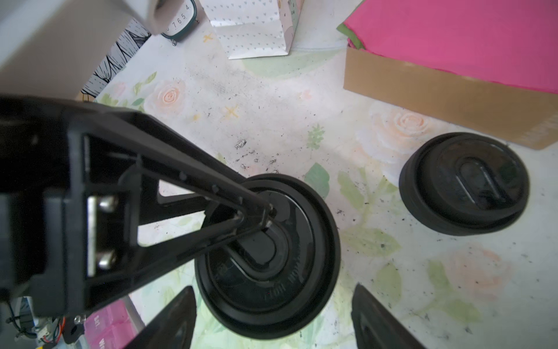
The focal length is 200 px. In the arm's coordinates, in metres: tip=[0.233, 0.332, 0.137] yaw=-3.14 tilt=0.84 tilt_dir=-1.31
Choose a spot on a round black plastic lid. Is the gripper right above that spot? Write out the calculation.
Round black plastic lid: pixel (304, 242)
Where the gripper would land: (277, 292)
Gap right in the image ≈ 0.014 m
Gap up in the image ≈ 0.023 m
Image right, in the arm's axes = (cos(yaw), sin(yaw)) = (cos(-3.14), sin(-3.14)) = (-1.000, -0.002)
Image up, in the arm's axes = (-sin(yaw), cos(yaw)) = (0.002, -1.000)
Move = gap right × image right + gap up × image up = 0.014 × (-1.000, -0.002) + 0.023 × (0.002, -1.000) = (-0.014, -0.023) m
Target = tip + move = (0.233, 0.332) + (-0.014, -0.023) = (0.219, 0.309) m
Length of the move = √((-0.014)² + (-0.023)²) = 0.027 m
Lined up (within 0.02 m)? 0.027 ≥ 0.02, so no
